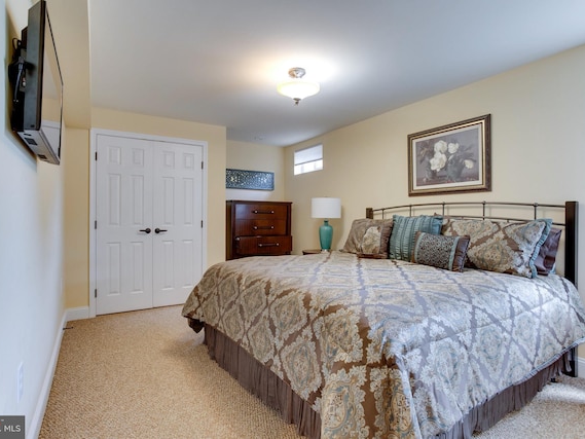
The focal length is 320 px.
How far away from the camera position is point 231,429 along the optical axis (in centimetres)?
169

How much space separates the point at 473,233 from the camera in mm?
2568

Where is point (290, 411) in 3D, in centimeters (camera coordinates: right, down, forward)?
(-1, 102, 171)

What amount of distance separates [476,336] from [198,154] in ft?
12.1

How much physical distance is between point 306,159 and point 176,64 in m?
2.89

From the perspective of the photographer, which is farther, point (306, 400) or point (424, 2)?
point (424, 2)

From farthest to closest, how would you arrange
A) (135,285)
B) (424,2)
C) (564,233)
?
(135,285) → (564,233) → (424,2)

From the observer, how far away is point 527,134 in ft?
8.72

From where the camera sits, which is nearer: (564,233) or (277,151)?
(564,233)

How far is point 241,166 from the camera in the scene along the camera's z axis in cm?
523

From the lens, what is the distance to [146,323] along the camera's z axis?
3391 mm

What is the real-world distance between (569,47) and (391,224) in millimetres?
1840

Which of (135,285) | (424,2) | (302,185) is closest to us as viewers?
(424,2)

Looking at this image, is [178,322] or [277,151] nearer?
[178,322]

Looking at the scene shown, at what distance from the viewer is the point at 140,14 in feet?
6.47

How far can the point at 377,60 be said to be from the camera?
2.55 meters

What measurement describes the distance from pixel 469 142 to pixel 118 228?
12.6ft

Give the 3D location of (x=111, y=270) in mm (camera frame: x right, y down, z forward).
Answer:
(-2108, 599, 3706)

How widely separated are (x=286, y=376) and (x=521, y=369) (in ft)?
4.10

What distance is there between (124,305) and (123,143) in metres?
1.92

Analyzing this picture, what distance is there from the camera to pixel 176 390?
6.80 feet

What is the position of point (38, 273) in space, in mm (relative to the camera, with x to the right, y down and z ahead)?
(-1358, 292, 1690)

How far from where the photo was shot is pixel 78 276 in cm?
353
